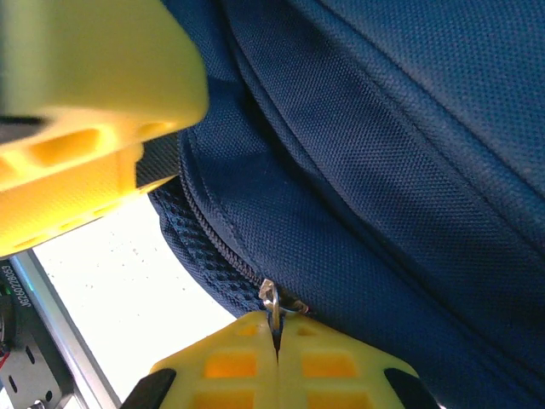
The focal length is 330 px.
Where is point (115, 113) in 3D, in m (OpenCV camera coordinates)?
(-0.023, -0.013, 0.047)

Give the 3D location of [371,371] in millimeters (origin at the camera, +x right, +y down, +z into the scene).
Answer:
(18, 30, 62)

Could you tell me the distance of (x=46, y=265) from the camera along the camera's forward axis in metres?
0.257

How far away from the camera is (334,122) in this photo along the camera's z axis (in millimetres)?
85

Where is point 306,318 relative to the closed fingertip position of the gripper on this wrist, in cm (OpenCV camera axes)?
(0.7, -0.6, -0.7)

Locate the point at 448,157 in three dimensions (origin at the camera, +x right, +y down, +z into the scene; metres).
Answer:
(0.036, -0.011, 0.069)

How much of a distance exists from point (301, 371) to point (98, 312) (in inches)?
8.38

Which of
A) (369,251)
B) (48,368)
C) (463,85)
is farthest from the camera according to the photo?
(48,368)

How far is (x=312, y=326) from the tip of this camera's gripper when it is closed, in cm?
1.6

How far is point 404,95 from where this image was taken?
0.070 meters

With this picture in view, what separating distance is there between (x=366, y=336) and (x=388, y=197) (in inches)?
1.33

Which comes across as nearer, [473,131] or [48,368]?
[473,131]

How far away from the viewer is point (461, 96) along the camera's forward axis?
2.53 inches

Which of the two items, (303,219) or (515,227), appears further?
(303,219)

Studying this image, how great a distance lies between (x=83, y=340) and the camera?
0.240m

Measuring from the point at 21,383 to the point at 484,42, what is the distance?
1.197ft

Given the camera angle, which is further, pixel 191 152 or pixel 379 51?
pixel 191 152

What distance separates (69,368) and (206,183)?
240 millimetres

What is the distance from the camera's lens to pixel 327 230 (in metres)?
0.088

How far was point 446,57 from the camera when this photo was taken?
0.213 feet

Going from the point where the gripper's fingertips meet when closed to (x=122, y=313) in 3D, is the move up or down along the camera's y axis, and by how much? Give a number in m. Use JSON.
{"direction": "down", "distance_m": 0.035}

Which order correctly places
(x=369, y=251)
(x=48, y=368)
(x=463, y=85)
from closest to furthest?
(x=463, y=85) → (x=369, y=251) → (x=48, y=368)

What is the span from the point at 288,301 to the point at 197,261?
4.1 centimetres

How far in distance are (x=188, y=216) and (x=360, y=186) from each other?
63mm

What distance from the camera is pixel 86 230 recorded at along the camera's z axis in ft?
0.759

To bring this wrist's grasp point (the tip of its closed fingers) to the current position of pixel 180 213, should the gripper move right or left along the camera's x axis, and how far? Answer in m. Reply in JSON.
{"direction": "left", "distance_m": 0.034}

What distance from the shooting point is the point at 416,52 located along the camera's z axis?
0.067 meters
